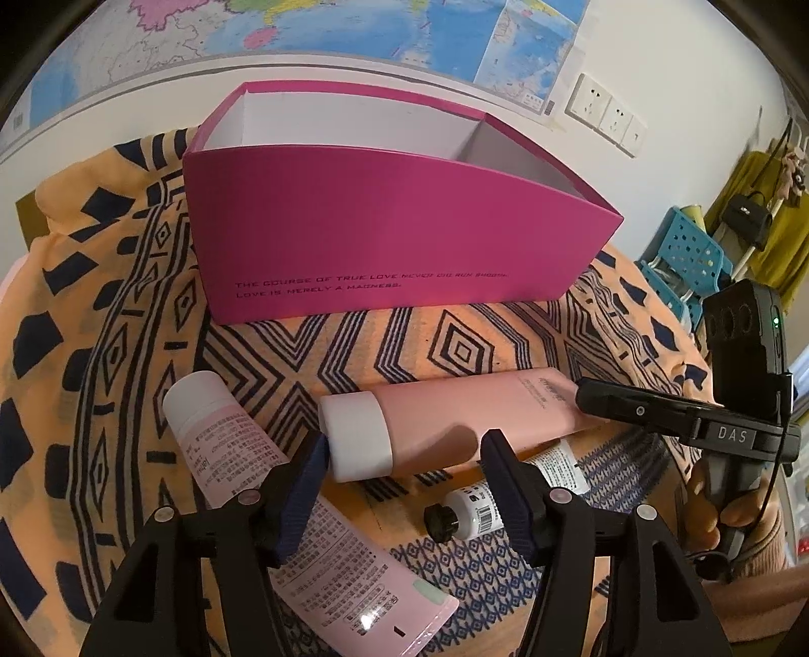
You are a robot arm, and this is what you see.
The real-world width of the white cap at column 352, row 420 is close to 0.023 m.
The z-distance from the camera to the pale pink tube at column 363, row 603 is 0.086 m.
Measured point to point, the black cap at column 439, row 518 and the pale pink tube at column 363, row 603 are 0.047 m apart.
